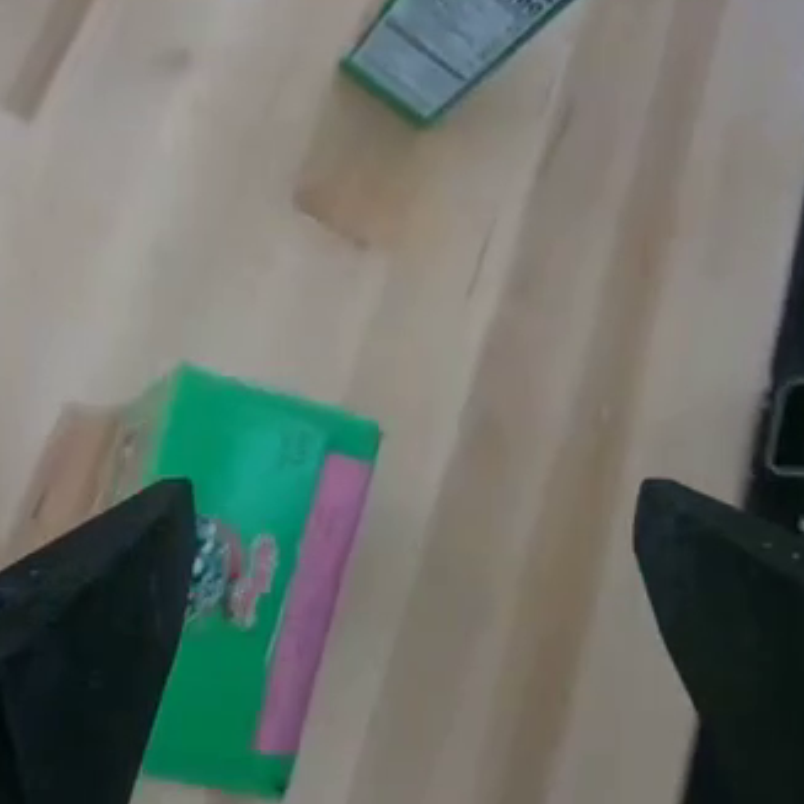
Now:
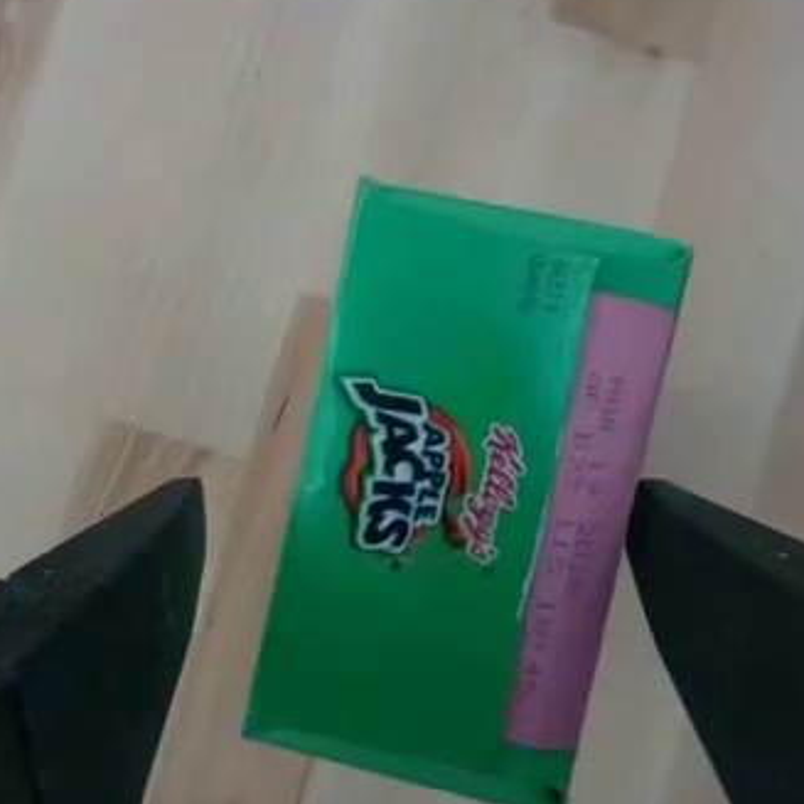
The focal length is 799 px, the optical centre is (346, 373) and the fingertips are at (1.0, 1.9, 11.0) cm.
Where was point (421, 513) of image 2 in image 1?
[207, 594]
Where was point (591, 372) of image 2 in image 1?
[319, 505]
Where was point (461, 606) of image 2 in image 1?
[228, 657]
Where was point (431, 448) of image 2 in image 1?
[216, 551]
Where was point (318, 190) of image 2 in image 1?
[88, 321]
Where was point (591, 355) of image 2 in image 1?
[320, 493]
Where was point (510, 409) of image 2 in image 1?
[268, 527]
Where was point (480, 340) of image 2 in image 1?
[253, 481]
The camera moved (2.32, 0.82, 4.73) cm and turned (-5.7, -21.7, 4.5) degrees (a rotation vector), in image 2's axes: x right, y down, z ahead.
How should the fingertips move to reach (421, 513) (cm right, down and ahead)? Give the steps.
In image 1: (207, 594)
Lens distortion: small
With the camera's turn undone = (207, 594) rotated by (5.7, 21.7, -4.5) degrees = (528, 510)
Disparity in x = 528 - 421 = 107 px
Pixels from centre = 528 - 346 = 182 px
Depth = (focal length × move right - pixels from centre × move ahead) / disparity = (799 × 2.32 - 182 × 4.73) / 107 = (1853.68 - 860.86) / 107 = 992.82 / 107 = 9.3 cm
Right of the camera = (x - centre x) × depth / focal length = (421 - 346) × 9.3 / 799 = 0.9 cm
Down from the camera = (y - centre y) × depth / focal length = (513 - 373) × 9.3 / 799 = 1.6 cm
Offset = (right, down, depth) - fingertips = (0.9, 1.6, 9.3) - (1.0, 1.9, 11.0) = (-0.1, -0.3, -1.7) cm
Would the fingertips close on that exact spot? yes
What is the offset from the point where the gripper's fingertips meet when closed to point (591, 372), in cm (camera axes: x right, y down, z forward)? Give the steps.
In image 1: (319, 505)
Lens distortion: small
With the camera's turn undone = (319, 505) rotated by (5.7, 21.7, -4.5) degrees = (640, 419)
Disparity in x = 640 - 591 = 49 px
Pixels from centre = 640 - 346 = 294 px
Depth = (focal length × move right - pixels from centre × move ahead) / disparity = (799 × 2.32 - 294 × 4.73) / 49 = (1853.68 - 1390.62) / 49 = 463.06 / 49 = 9.5 cm
Right of the camera = (x - centre x) × depth / focal length = (591 - 346) × 9.5 / 799 = 2.9 cm
Down from the camera = (y - centre y) × depth / focal length = (372 - 373) × 9.5 / 799 = 0.0 cm
Offset = (right, down, depth) - fingertips = (2.9, 0.0, 9.5) - (1.0, 1.9, 11.0) = (1.9, -1.9, -1.5) cm
Would the fingertips close on that exact spot? no
